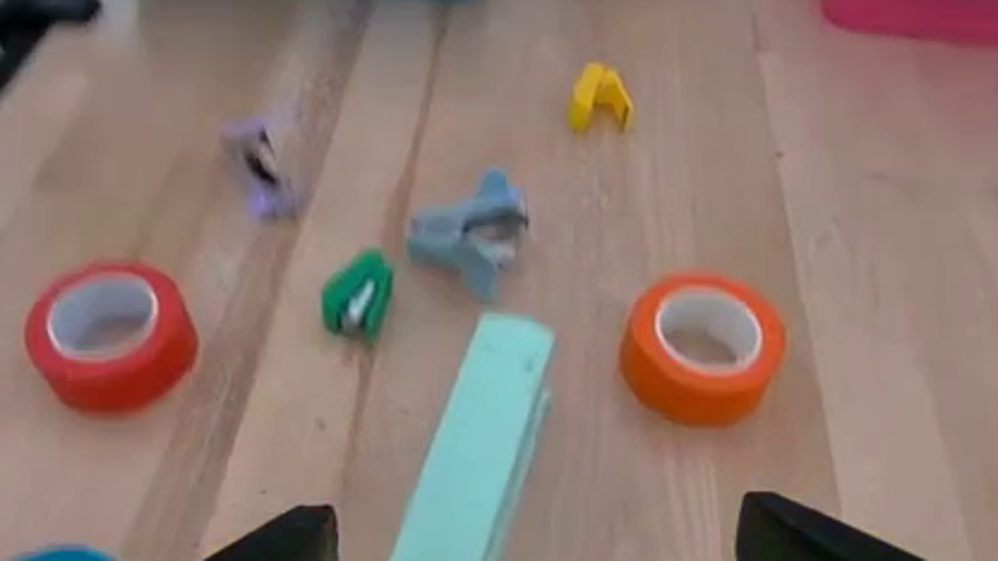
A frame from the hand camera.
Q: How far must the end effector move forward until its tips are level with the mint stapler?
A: Something like 11.9 cm.
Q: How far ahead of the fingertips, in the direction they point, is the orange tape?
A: Around 22.2 cm forward.
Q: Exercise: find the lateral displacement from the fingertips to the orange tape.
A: Roughly 9.3 cm right for the orange tape.
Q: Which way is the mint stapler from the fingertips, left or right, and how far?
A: That's 1.0 cm left.
